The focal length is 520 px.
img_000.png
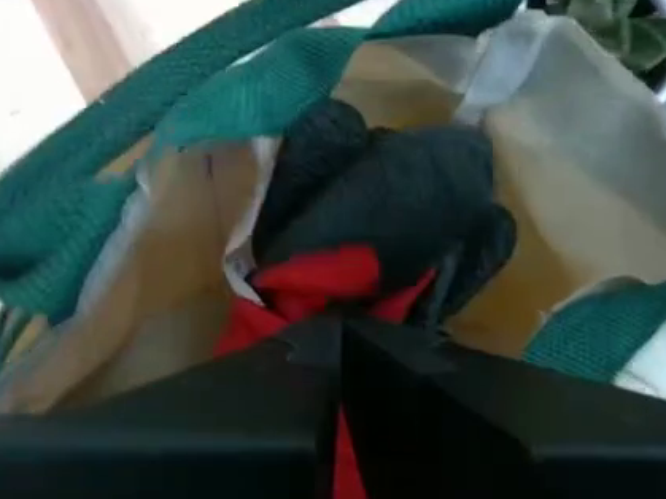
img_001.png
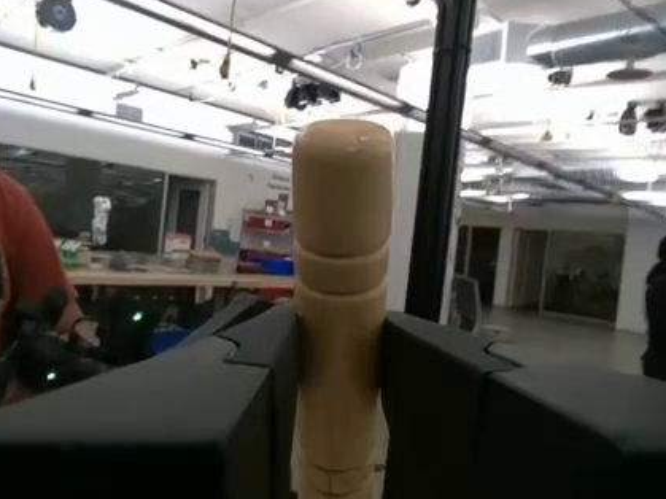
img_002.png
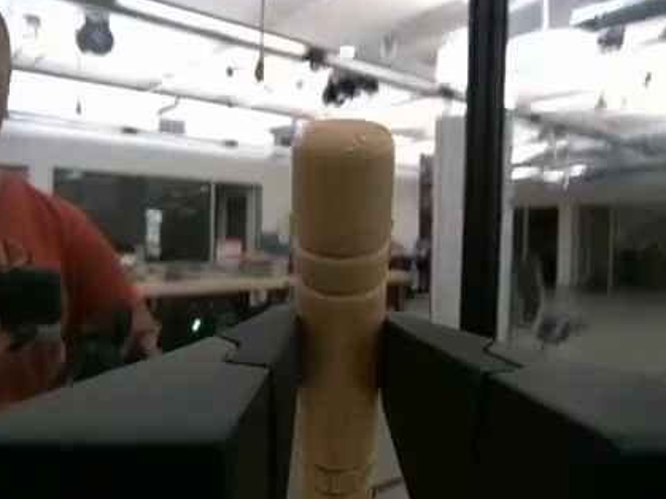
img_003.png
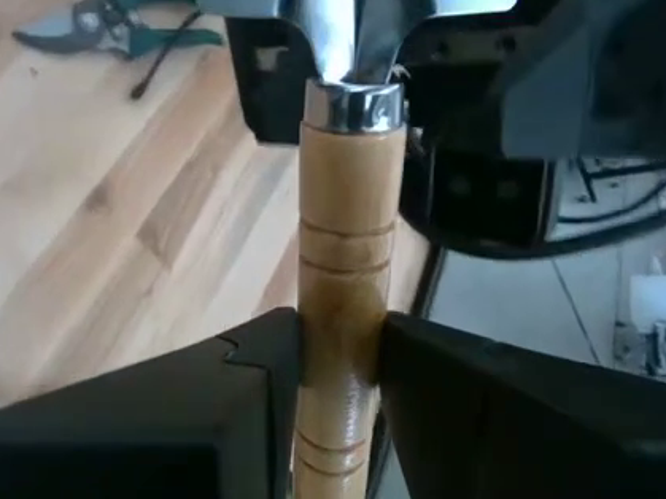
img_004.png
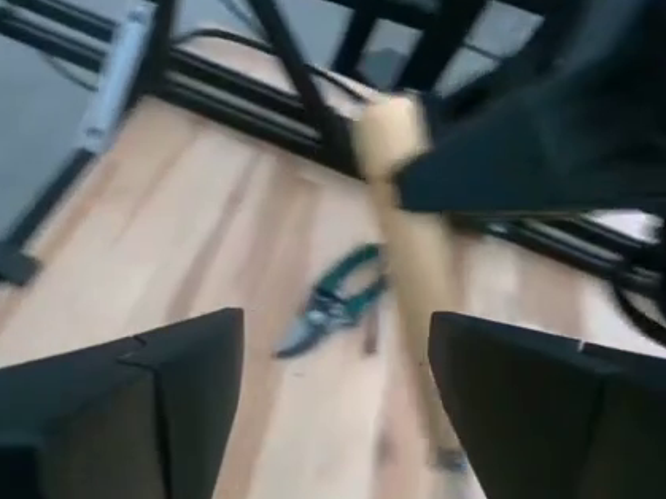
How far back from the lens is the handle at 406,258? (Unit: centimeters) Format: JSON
{"value_cm": 13.0}

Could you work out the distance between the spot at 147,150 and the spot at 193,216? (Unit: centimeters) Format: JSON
{"value_cm": 9.1}

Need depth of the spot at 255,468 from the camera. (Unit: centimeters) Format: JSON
{"value_cm": 36.9}

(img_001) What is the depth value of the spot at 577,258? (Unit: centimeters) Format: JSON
{"value_cm": 516.5}

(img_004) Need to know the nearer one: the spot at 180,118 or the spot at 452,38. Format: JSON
{"value": "spot at 180,118"}

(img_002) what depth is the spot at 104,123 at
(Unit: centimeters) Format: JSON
{"value_cm": 467.1}

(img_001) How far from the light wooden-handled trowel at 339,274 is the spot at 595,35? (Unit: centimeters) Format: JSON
{"value_cm": 369.5}

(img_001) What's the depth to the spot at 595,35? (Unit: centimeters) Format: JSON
{"value_cm": 318.5}

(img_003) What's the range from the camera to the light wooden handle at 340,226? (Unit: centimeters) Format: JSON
{"value_cm": 9.1}

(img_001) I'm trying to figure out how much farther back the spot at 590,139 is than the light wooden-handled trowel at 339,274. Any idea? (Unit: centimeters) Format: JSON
{"value_cm": 493.5}

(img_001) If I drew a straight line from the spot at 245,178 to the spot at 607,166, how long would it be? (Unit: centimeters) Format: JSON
{"value_cm": 351.9}

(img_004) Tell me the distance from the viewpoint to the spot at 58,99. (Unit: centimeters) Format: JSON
{"value_cm": 161.2}

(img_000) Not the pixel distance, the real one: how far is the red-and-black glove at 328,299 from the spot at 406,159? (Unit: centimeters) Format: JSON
{"value_cm": 3.0}

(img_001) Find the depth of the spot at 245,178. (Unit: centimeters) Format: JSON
{"value_cm": 510.0}

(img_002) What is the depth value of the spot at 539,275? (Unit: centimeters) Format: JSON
{"value_cm": 450.5}

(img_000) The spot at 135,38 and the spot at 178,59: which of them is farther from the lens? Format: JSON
{"value": "spot at 135,38"}

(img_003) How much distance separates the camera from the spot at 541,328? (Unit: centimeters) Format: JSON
{"value_cm": 372.0}

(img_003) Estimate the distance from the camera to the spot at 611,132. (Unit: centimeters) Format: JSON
{"value_cm": 14.8}

